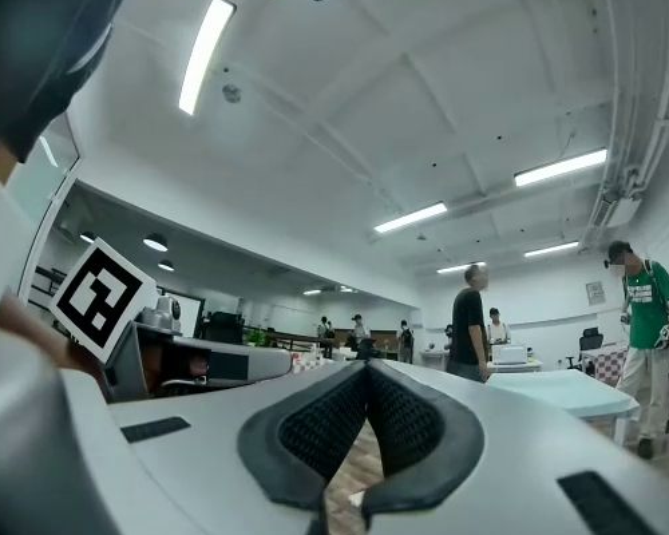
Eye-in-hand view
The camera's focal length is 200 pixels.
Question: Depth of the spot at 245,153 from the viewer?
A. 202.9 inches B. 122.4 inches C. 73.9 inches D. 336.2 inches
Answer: B.

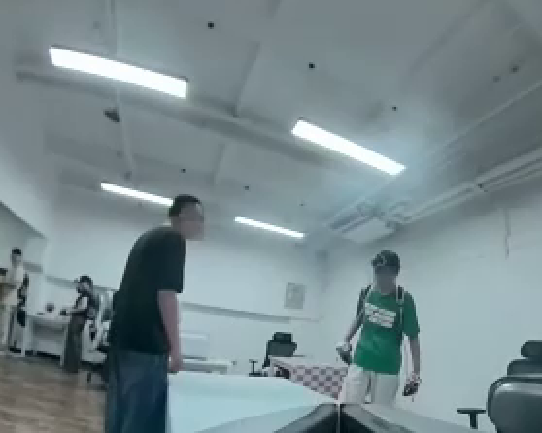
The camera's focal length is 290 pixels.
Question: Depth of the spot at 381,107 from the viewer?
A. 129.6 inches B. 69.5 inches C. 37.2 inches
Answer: A.

